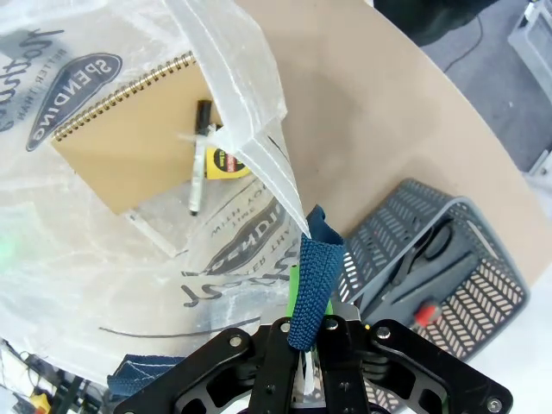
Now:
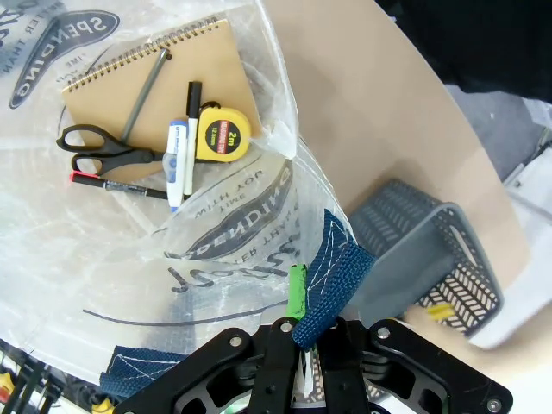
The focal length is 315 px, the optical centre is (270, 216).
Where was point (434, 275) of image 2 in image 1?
[458, 273]
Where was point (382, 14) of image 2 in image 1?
[379, 16]
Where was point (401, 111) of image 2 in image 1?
[408, 110]
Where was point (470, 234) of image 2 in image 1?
[486, 227]
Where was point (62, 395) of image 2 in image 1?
[99, 413]
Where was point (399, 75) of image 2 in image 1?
[402, 74]
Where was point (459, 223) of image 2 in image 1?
[474, 217]
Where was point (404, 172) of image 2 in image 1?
[418, 170]
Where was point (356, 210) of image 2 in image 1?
[372, 213]
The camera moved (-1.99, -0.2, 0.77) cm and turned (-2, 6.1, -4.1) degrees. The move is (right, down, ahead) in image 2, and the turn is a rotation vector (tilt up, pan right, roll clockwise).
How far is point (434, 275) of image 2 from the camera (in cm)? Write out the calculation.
Match in image 1: (458, 273)
Lens distortion: too large to triangulate
Depth by eye ≈ 43.0 cm
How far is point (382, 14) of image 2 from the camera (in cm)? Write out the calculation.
Match in image 1: (379, 16)
Lens distortion: too large to triangulate
Depth by eye ≈ 30.4 cm
